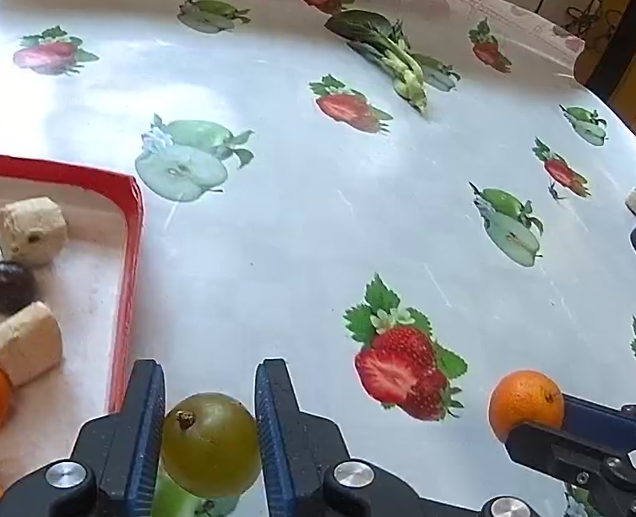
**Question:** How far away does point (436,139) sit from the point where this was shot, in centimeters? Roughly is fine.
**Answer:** 47

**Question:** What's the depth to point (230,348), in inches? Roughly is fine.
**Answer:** 10

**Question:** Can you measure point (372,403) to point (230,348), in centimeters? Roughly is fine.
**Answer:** 8

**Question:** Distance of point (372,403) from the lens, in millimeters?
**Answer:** 265

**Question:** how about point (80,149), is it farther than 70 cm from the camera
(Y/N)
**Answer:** N

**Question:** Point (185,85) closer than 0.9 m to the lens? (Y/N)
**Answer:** Y

